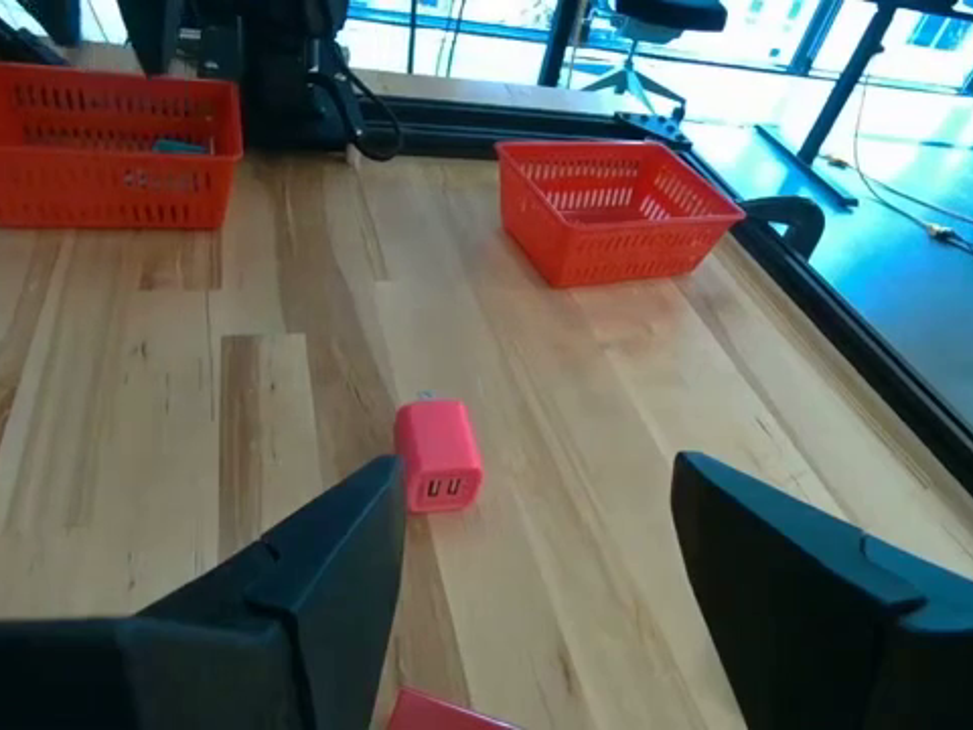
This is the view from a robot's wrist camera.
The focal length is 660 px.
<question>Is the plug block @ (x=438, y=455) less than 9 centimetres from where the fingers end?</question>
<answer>no</answer>
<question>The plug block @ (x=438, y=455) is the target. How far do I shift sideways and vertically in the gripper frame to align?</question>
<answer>left: 3.3 centimetres; down: 8.1 centimetres</answer>
